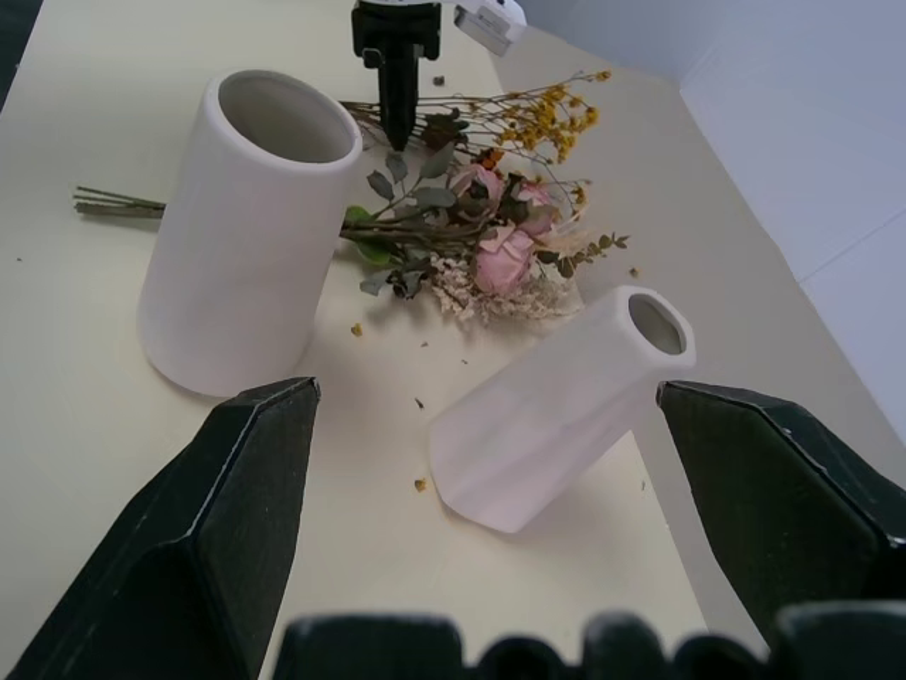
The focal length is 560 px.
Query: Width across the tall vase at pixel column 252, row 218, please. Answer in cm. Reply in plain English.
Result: 6.5 cm, roughly.
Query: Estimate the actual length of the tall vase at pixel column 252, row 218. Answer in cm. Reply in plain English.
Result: About 14.6 cm.
